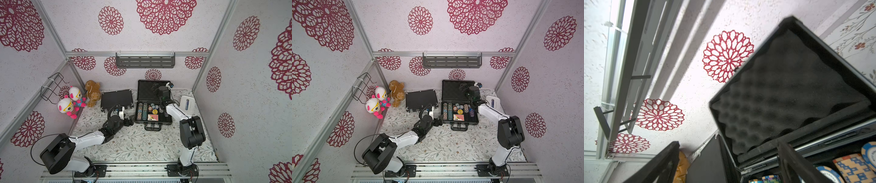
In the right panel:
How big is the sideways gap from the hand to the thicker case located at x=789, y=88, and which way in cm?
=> 13.2 cm to the right.
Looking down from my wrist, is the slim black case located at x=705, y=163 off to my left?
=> Yes.
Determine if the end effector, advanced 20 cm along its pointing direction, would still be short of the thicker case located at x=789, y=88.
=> No.
